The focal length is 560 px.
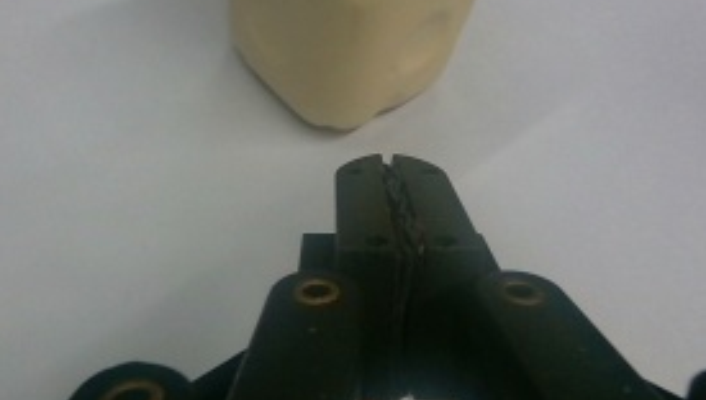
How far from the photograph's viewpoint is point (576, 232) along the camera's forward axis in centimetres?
23.9

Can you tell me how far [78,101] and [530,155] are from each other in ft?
0.660

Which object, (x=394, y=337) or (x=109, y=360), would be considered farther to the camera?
(x=109, y=360)

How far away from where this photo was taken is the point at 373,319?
76mm

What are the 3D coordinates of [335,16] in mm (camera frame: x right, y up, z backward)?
(-6, 62, -187)

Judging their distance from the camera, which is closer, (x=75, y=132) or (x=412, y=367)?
(x=412, y=367)

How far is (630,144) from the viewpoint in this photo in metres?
0.273

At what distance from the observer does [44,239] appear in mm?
196

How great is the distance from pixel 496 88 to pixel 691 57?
0.428 feet

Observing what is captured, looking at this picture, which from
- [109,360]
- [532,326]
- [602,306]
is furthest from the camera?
[602,306]

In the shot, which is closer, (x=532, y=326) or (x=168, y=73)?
(x=532, y=326)

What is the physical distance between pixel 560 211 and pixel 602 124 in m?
0.064

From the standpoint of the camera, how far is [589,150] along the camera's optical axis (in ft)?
0.876

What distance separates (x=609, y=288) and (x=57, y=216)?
0.704 feet

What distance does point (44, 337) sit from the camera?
7.01 inches

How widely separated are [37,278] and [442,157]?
16.7cm

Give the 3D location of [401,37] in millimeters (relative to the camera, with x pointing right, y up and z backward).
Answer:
(18, 60, -204)

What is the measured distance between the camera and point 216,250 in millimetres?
206

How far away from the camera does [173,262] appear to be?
0.656ft

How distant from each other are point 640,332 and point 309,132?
0.507ft

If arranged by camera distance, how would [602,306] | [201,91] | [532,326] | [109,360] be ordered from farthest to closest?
[201,91]
[602,306]
[109,360]
[532,326]

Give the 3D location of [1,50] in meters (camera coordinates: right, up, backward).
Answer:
(-0.156, 0.067, -0.239)

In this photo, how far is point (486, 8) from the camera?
1.031ft
